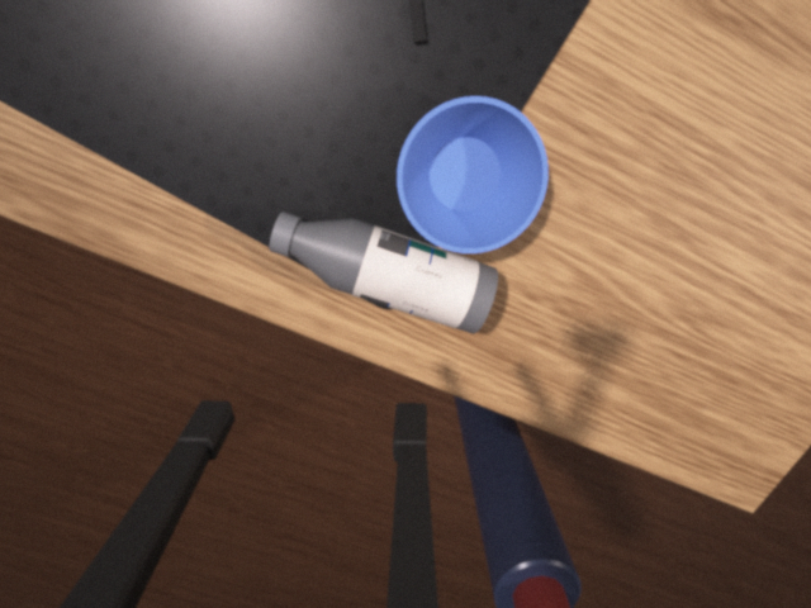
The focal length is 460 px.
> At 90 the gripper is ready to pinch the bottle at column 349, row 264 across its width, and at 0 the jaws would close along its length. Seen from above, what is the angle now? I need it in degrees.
19
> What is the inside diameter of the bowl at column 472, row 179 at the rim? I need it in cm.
9.4
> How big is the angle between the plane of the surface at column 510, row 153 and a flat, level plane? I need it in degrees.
61
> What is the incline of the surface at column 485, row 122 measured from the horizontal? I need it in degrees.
63
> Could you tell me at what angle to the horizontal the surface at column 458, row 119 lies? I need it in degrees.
63
